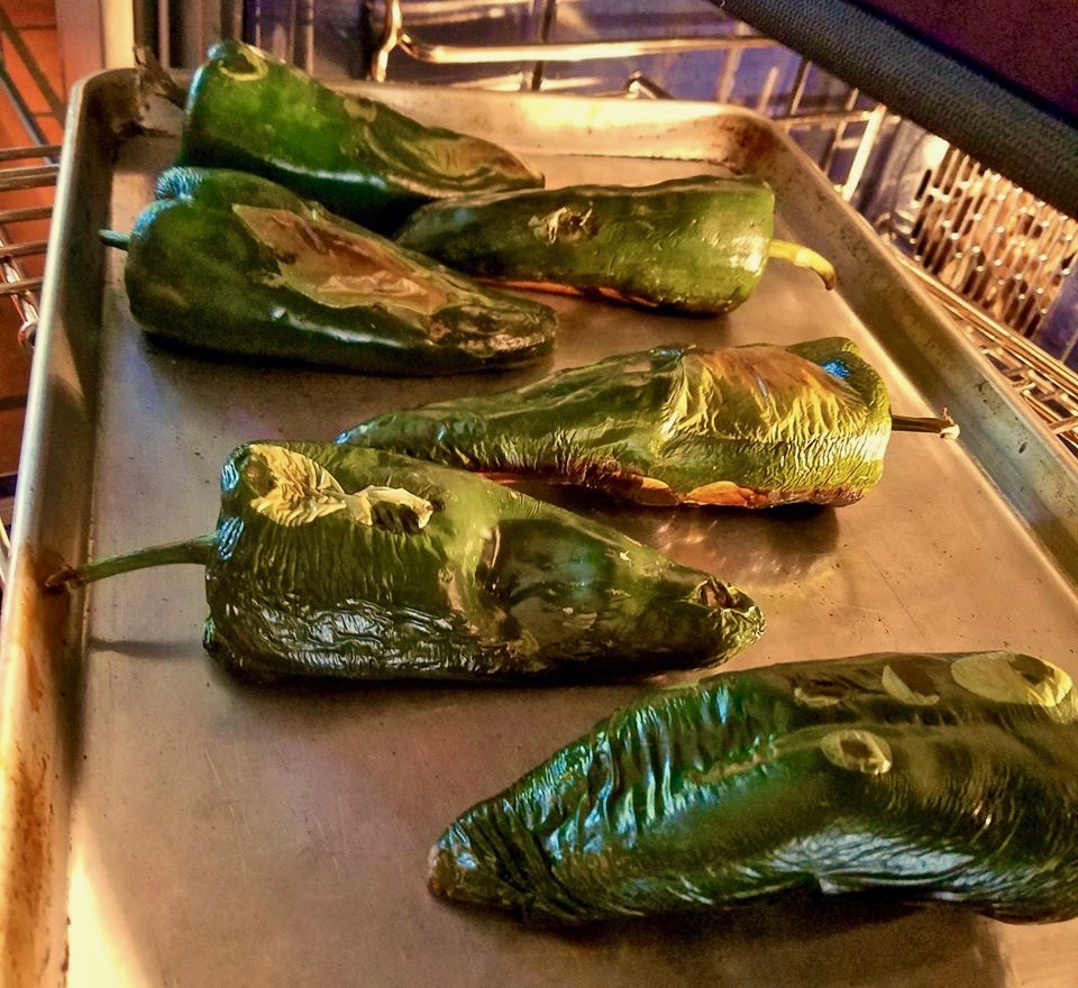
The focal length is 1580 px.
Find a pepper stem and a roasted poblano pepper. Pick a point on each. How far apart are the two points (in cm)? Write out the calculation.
Pepper stem: pixel (135, 561), depth ≈ 42.2 cm
Roasted poblano pepper: pixel (434, 577), depth ≈ 42.0 cm
Gap across the image ≈ 8.0 cm
Depth gap = 42.2 - 42.0 = 0.2 cm
Straight-line distance = √(gap across the image² + depth gap²) = √(8.0² + 0.2²) = 8.0 cm
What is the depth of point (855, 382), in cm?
51.0
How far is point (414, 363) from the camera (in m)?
0.53
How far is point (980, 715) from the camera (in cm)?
38.1
